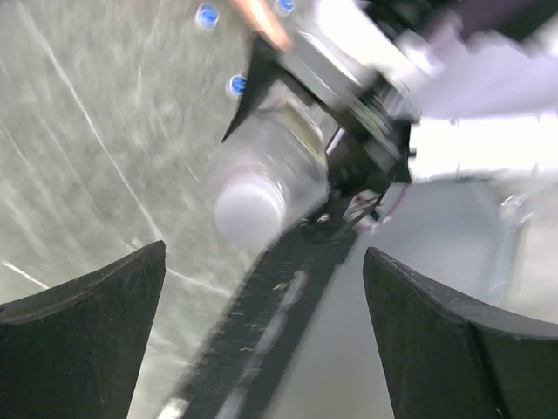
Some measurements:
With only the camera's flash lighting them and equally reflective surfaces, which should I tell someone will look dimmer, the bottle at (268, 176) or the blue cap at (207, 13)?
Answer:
the blue cap
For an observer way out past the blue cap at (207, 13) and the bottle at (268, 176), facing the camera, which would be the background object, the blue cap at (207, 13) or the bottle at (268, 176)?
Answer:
the bottle
